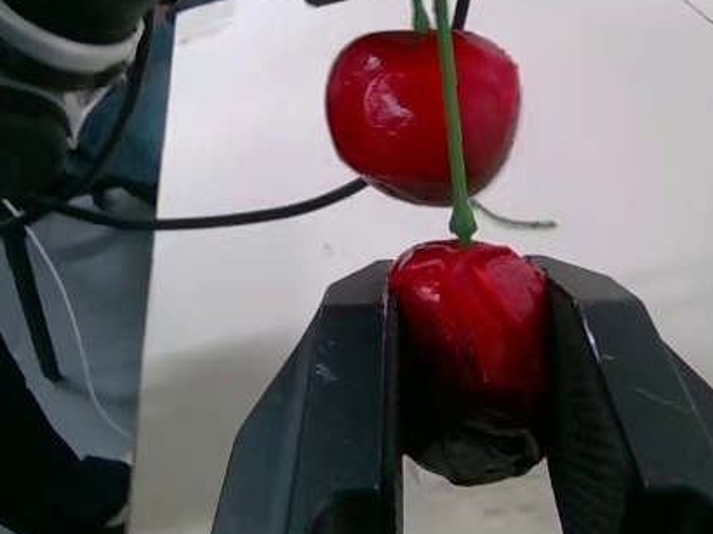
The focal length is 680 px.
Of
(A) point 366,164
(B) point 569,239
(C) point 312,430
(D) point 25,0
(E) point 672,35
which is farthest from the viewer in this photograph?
(E) point 672,35

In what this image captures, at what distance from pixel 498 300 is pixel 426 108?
28 mm

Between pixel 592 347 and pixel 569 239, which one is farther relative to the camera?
pixel 569 239

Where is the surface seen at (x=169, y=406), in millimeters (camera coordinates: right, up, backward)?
(-88, -65, -331)

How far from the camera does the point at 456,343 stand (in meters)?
0.078

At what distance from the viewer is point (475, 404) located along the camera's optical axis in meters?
0.077

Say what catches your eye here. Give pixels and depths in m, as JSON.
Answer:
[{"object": "glossy red cherry", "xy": [472, 312], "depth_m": 0.078}, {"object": "thin green stem", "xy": [446, 103], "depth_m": 0.088}]

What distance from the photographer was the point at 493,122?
91 mm

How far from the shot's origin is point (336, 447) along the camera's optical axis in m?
0.062

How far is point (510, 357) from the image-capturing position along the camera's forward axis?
3.04 inches

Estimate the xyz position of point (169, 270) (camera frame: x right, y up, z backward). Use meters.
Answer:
(-0.106, -0.001, -0.396)

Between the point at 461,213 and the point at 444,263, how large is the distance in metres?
0.014

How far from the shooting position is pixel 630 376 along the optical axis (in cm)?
6.4

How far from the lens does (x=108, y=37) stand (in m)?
0.233

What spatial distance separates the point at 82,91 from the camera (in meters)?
0.253

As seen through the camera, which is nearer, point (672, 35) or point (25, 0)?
point (25, 0)
